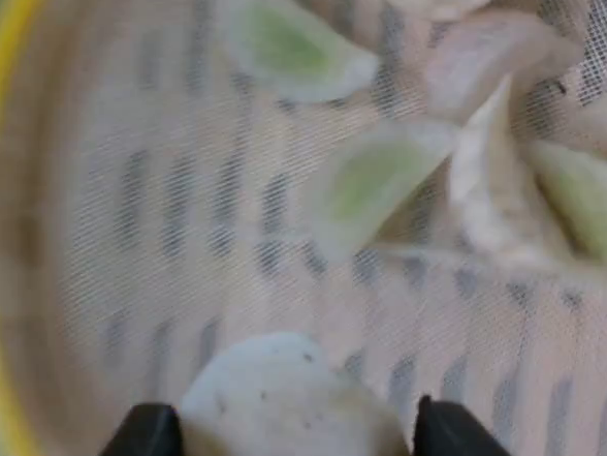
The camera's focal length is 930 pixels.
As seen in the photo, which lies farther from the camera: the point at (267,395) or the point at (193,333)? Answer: the point at (193,333)
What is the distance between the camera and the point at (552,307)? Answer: approx. 244 millimetres
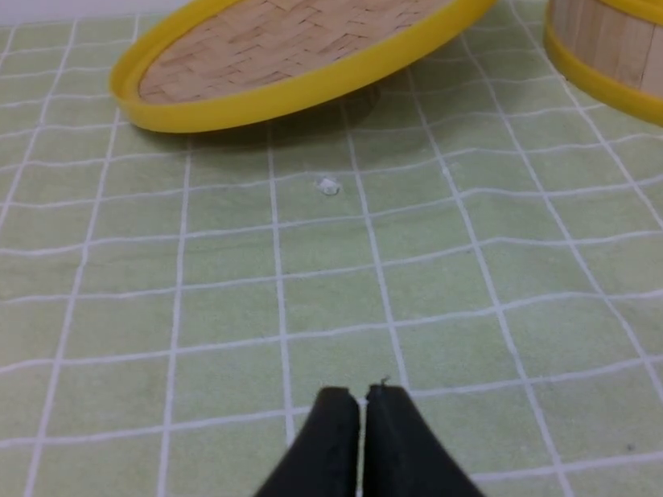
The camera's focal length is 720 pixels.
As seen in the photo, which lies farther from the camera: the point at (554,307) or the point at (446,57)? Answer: the point at (446,57)
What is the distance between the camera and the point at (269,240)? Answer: approx. 365 millimetres
